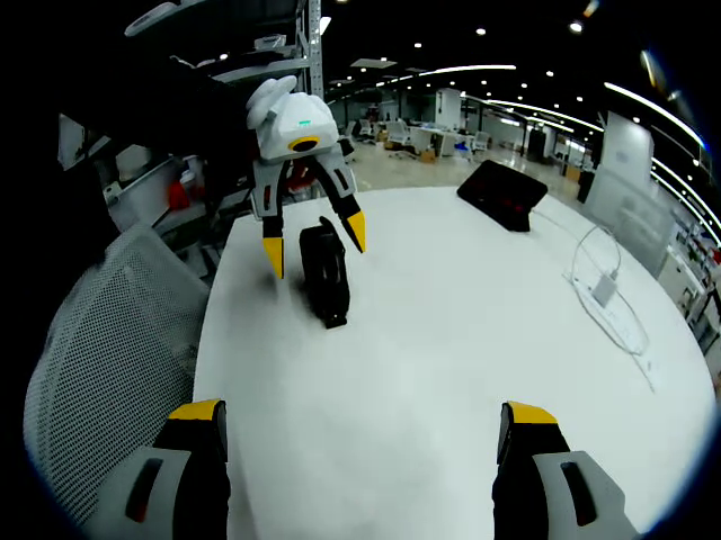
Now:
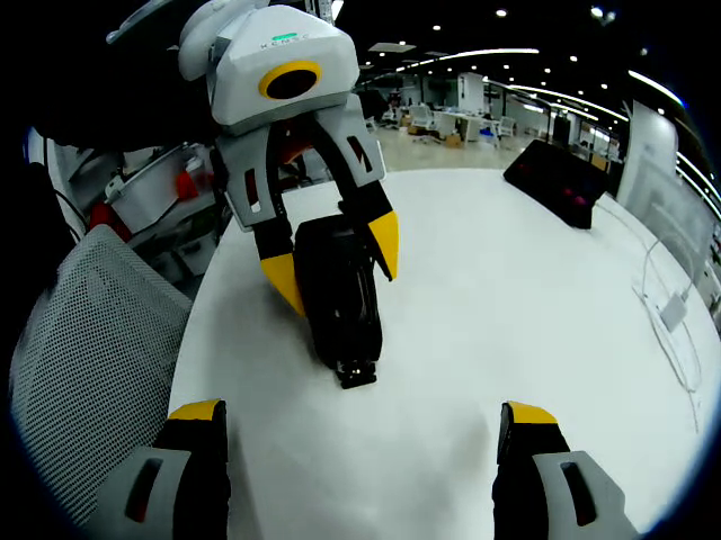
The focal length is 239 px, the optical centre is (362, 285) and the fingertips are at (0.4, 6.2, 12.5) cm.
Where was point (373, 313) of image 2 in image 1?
[344, 280]
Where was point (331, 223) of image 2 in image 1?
[319, 229]
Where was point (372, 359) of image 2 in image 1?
[344, 309]
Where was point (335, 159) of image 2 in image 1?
[326, 181]
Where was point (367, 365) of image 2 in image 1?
[340, 312]
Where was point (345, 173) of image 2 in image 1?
[332, 189]
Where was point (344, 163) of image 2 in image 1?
[332, 183]
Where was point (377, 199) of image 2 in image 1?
[352, 205]
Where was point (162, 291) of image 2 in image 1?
[186, 280]
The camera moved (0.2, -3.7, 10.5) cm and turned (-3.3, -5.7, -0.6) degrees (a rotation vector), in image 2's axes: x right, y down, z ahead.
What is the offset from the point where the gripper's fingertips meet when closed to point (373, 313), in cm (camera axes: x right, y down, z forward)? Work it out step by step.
Match in image 1: (344, 280)
Lens distortion: small
With the camera's turn undone = (344, 280) rotated by (3.3, 5.7, 0.6) degrees = (368, 266)
Parallax in y = 266 - 313 = -47 px
Pixels from centre = 266 - 285 = -19 px
Depth = (focal length * move down - pixels from centre * move ahead) / parallax = (239 * (-3.7) - (-19) * 10.5) / (-47) = (-884.3 - (-199.5)) / (-47) = -684.8 / (-47) = 14.6 cm
Right of the camera = (x - centre x) * depth / focal length = (373 - 362) * 14.6 / 239 = 0.7 cm
Down from the camera = (y - centre y) * depth / focal length = (313 - 285) * 14.6 / 239 = 1.7 cm
Offset = (right, down, depth) - fingertips = (0.7, 1.7, 14.6) - (0.4, 6.2, 12.5) = (0.3, -4.5, 2.1) cm
Is that point where the fingertips would close? no
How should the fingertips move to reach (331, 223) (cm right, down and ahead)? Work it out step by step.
Match in image 1: (319, 229)
Lens distortion: too large to triangulate
Depth by eye: about 14.5 cm
Right of the camera = (x - centre x) * depth / focal length = (331 - 362) * 14.5 / 239 = -1.9 cm
Down from the camera = (y - centre y) * depth / focal length = (223 - 285) * 14.5 / 239 = -3.8 cm
Offset = (right, down, depth) - fingertips = (-1.9, -3.8, 14.5) - (0.4, 6.2, 12.5) = (-2.3, -10.0, 2.0) cm
Is that point where the fingertips would close? no
